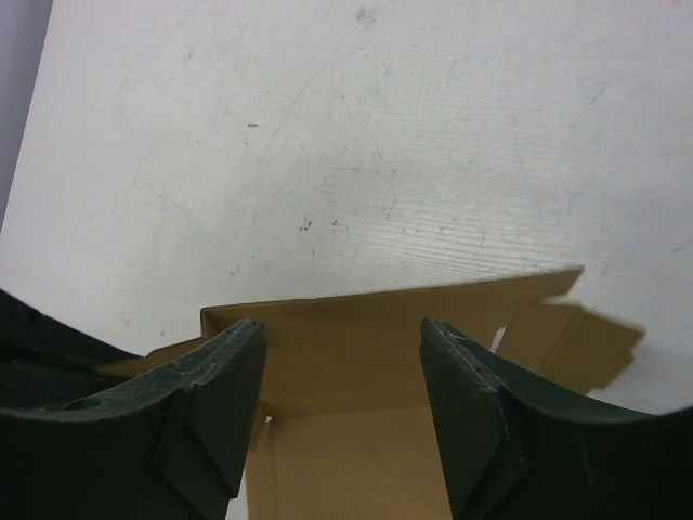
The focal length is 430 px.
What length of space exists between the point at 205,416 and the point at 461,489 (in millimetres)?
59

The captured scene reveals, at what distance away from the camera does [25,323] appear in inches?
6.39

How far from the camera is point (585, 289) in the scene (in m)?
0.245

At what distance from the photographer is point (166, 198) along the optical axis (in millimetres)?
416

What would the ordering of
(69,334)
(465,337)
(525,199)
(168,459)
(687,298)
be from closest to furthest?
(168,459)
(465,337)
(69,334)
(687,298)
(525,199)

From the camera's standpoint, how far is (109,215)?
45.4cm

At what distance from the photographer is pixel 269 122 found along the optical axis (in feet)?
1.206

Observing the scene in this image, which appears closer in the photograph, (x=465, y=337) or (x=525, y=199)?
(x=465, y=337)

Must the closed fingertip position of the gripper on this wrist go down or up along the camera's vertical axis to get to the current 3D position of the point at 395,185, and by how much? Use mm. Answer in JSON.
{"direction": "up", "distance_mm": 71}

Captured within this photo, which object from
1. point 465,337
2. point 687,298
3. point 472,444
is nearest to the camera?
point 472,444

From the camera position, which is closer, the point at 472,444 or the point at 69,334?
the point at 472,444

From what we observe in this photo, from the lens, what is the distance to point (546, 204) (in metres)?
0.260

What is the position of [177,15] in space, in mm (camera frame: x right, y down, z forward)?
(-176, -255, 443)

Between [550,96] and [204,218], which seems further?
[204,218]

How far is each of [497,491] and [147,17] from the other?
0.553 m

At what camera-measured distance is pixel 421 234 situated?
0.294 metres

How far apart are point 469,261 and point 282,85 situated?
22.2cm

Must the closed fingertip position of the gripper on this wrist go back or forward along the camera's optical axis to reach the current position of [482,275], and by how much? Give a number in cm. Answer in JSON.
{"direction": "forward", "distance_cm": 12.3}

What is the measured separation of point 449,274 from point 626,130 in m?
0.132

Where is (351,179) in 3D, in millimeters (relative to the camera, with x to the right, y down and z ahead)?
(5, -60, 324)

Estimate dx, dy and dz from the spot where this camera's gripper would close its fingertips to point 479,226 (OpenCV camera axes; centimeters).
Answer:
(9.0, -3.9, 12.7)

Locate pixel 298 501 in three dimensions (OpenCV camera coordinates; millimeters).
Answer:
(-30, 156, 271)

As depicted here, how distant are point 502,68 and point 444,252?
12.8 cm

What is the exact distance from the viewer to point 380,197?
31.1 cm

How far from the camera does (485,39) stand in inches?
11.38

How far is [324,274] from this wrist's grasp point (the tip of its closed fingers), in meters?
0.176

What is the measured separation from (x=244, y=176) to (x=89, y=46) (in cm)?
32.1
